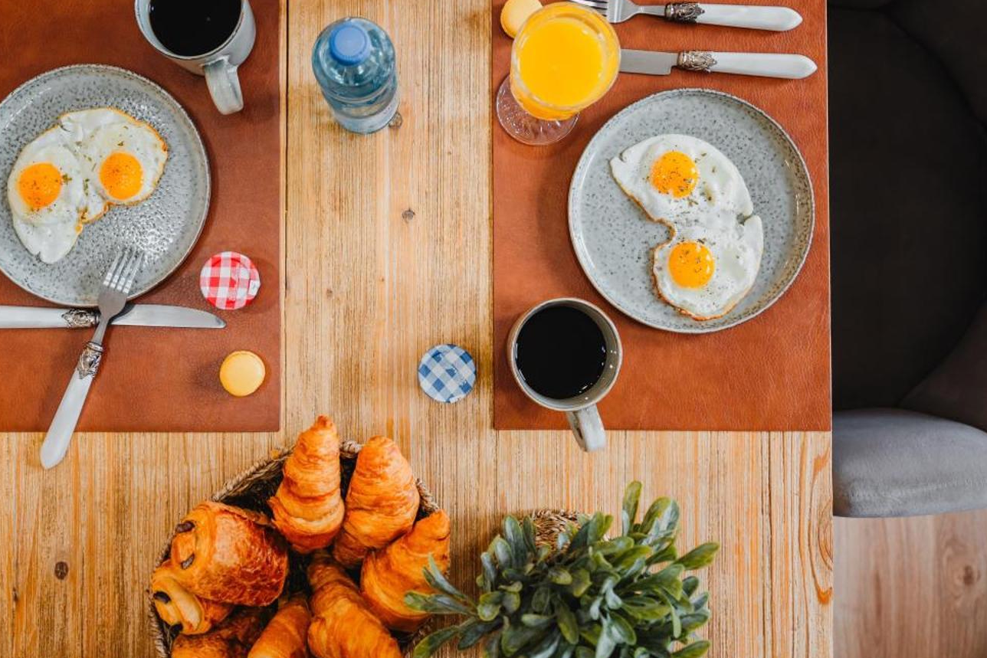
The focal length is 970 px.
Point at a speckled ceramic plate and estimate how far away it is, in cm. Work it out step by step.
Location: (634, 231)
Edges: (575, 247), (799, 161)
Size in pixels = √((799 - 575)² + (247 - 161)²) = 240 px
Actual size ≈ 21.6 cm
Depth = focal length × actual size / size in pixels = 970 × 21.6 / 240 = 87.3 cm
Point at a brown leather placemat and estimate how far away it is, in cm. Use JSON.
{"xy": [240, 214], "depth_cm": 88.5}
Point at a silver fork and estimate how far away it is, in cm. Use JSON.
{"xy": [689, 12], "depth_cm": 87.5}
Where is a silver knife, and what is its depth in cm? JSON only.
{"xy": [88, 315], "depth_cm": 87.0}
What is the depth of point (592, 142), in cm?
86.8
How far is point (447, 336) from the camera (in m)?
0.884
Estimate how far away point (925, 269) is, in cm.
111.6
